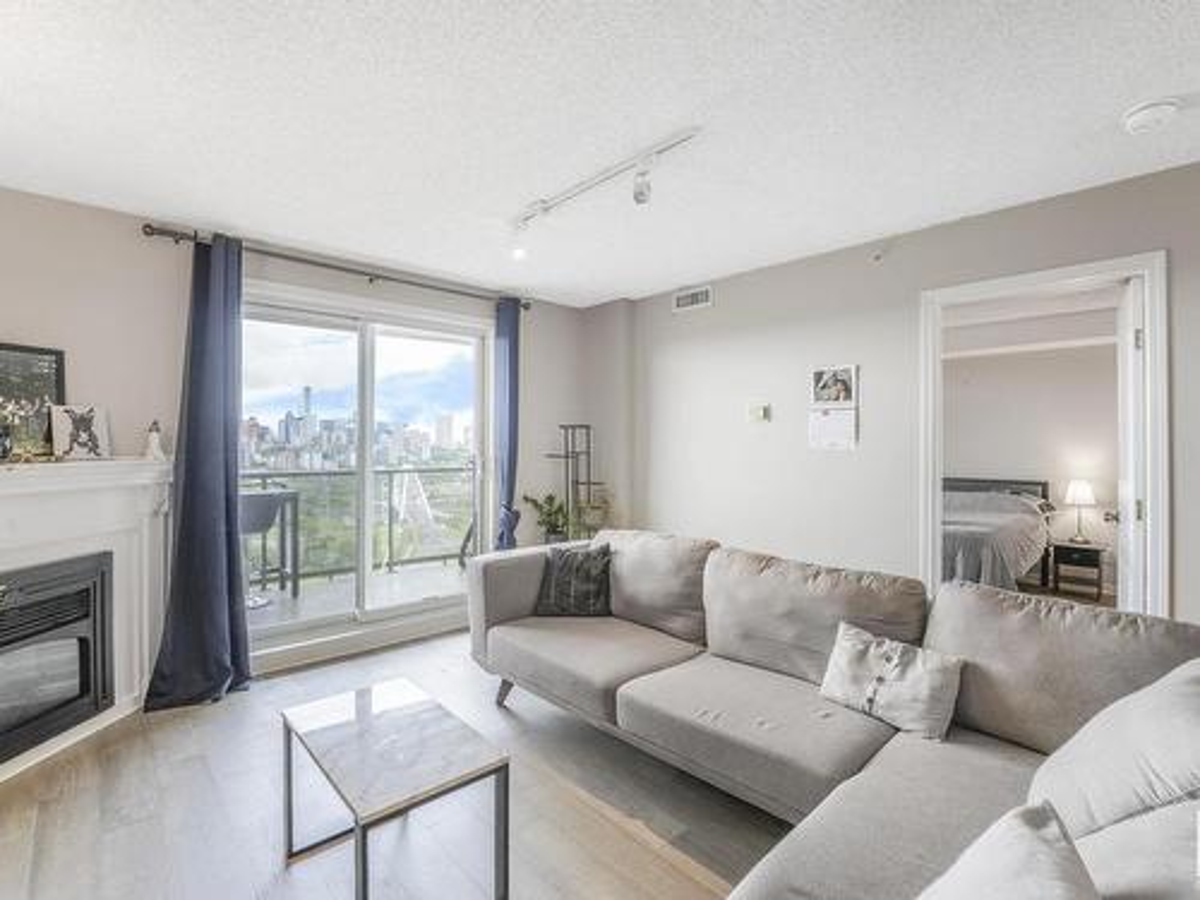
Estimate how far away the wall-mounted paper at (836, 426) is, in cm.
355.1
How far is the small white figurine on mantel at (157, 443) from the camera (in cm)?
297.7
